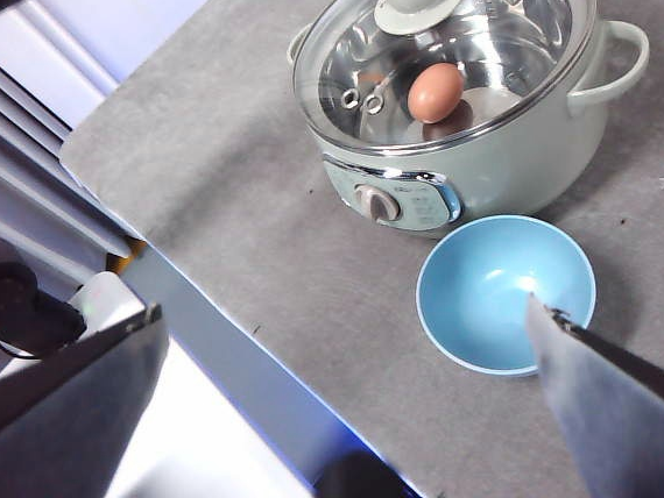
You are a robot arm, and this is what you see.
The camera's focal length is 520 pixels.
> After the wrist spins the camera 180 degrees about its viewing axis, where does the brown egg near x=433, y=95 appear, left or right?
left
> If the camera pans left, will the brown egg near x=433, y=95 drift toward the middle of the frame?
no
